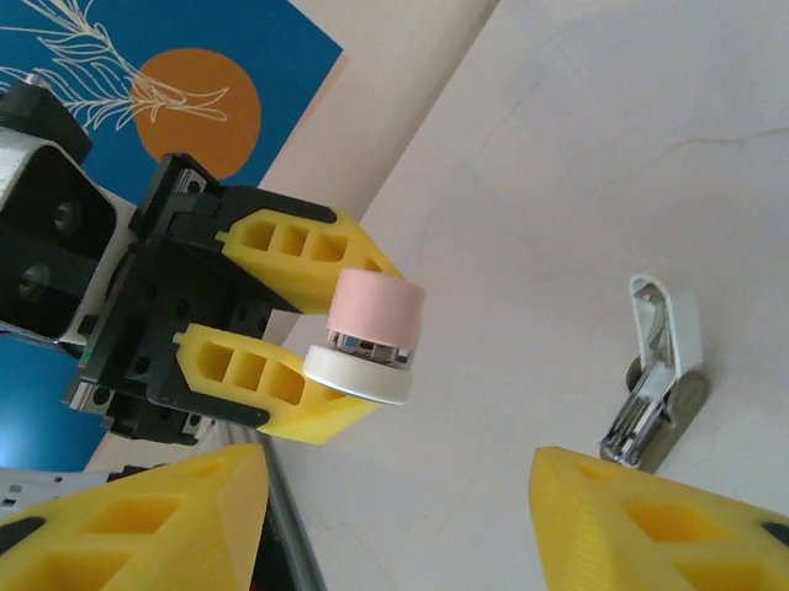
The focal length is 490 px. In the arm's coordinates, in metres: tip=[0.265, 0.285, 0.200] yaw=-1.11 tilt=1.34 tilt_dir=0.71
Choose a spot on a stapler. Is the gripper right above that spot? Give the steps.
Stapler: pixel (367, 335)
Going straight down, the gripper lands: below the image
Gap right in the image ≈ 0.000 m
Gap up in the image ≈ 0.028 m
Image right, in the arm's axes = (cos(yaw), sin(yaw)) = (cos(-1.11), sin(-1.11)) = (0.445, -0.896)
Image up, in the arm's axes = (-sin(yaw), cos(yaw)) = (0.896, 0.445)
Move = gap right · image right + gap up · image up = 0.000 · (0.445, -0.896) + 0.028 · (0.896, 0.445) = (0.025, 0.012) m
Goal = tip + move = (0.265, 0.285) + (0.025, 0.012) = (0.290, 0.297) m
Length of the move = √(0.025² + 0.012²) = 0.028 m
Lined up (within 0.02 m)? 0.028 ≥ 0.02, so no
